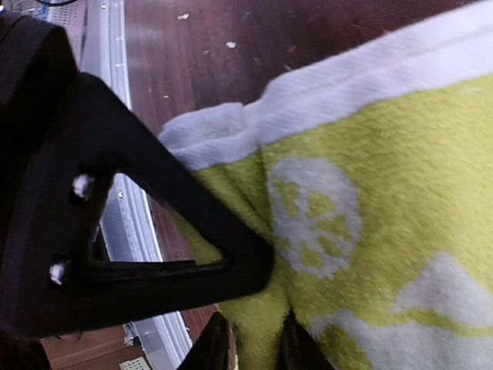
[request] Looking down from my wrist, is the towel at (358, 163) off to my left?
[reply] Nope
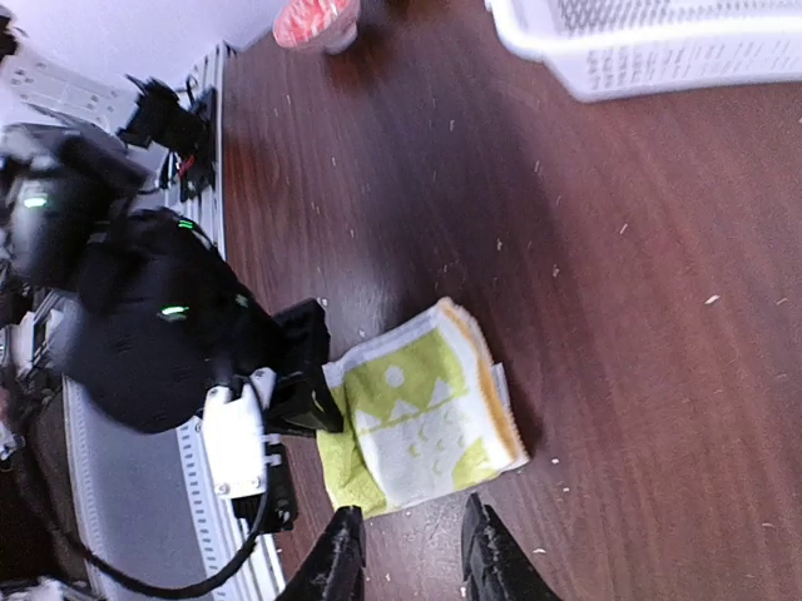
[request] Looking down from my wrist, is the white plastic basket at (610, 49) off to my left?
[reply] Nope
